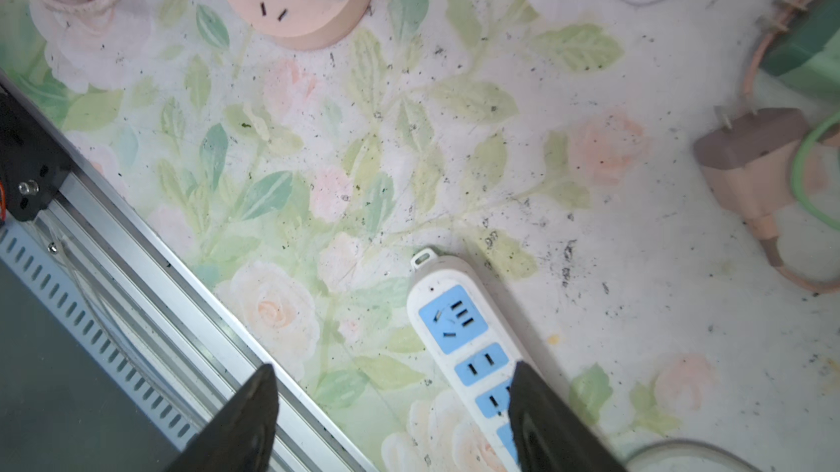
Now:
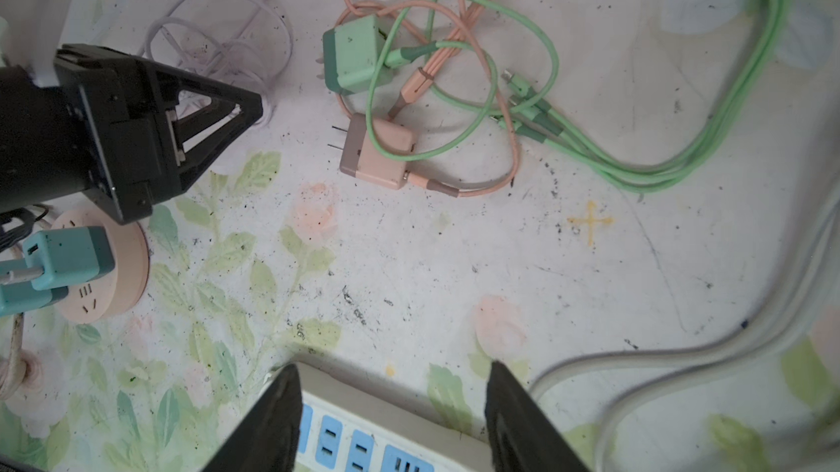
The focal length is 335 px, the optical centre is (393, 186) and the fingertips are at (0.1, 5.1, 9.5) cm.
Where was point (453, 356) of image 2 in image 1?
[623, 373]
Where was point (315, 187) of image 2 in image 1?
[629, 124]
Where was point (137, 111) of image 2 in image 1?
out of view
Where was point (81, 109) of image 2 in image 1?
out of view
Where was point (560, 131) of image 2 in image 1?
out of view
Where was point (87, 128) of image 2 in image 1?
out of view
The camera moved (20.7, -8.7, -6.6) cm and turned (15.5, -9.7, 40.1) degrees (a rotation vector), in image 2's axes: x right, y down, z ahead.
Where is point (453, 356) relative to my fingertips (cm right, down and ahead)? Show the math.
Same point in image 1: (623, 373)
Lens distortion: small
Without the rotation = (623, 373) rotated by (-15.5, 9.7, -40.1) degrees = (891, 253)
Parallax in x = 891 − 453 = 438 px
Pixels from centre = 891 − 393 = 498 px
Depth = (focal length × move right − pixels from centre × move ahead) ÷ parallax = (335 × 20.7 − 498 × (-6.6)) ÷ 438 = (6934.5 − (-3286.8)) ÷ 438 = 10221.3 ÷ 438 = 23.3 cm
Right of the camera ≈ 4.2 cm
Down from the camera ≈ 11.0 cm
From the fingertips = (right, down, depth) − fingertips = (4.2, 11.0, 23.3) − (0.1, 5.1, 9.5) = (4.1, 5.9, 13.8) cm
Would the fingertips close on that exact spot? no
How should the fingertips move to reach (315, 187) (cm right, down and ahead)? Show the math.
Same point in image 1: (629, 124)
Lens distortion: small
Without the rotation = (629, 124) rotated by (-15.5, 9.7, -40.1) degrees = (623, 44)
Parallax in x = 623 − 315 = 308 px
Pixels from centre = 623 − 393 = 230 px
Depth = (focal length × move right − pixels from centre × move ahead) ÷ parallax = (335 × 20.7 − 230 × (-6.6)) ÷ 308 = (6934.5 − (-1518)) ÷ 308 = 8452.5 ÷ 308 = 27.4 cm
Right of the camera = (x − centre x) × depth ÷ focal length = (315 − 393) × 27.4 ÷ 335 = -6.4 cm
Down from the camera = (y − centre y) × depth ÷ focal length = (187 − 186) × 27.4 ÷ 335 = 0.1 cm
From the fingertips = (right, down, depth) − fingertips = (-6.4, 0.1, 27.4) − (0.1, 5.1, 9.5) = (-6.5, -5.0, 17.9) cm
Would the fingertips close on that exact spot? no
